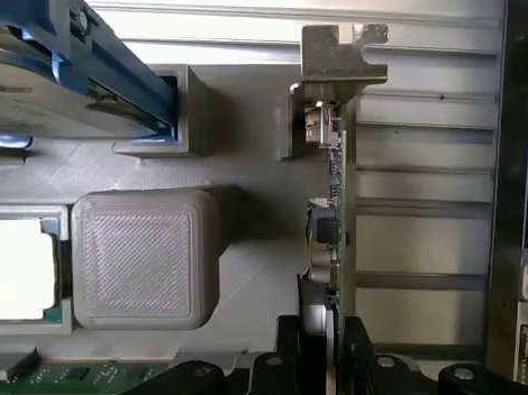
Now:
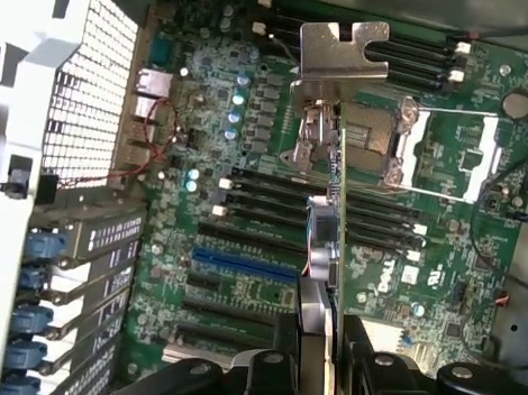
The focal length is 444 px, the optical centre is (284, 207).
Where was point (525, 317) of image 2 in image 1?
out of view
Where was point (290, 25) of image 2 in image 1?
out of view
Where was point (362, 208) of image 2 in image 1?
out of view
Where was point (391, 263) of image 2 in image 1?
out of view
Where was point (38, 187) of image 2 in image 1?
out of view
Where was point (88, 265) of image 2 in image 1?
out of view
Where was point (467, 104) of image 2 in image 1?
out of view
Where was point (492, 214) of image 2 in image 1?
out of view
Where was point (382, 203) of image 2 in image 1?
out of view
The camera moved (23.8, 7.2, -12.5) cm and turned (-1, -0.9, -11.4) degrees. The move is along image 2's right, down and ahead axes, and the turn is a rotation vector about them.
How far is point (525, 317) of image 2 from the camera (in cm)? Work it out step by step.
Same point in image 1: out of view, so can't triangulate
Depth by eye ≈ 35.5 cm
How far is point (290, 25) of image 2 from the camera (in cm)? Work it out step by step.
Same point in image 1: out of view, so can't triangulate
Depth by eye ≈ 32.6 cm
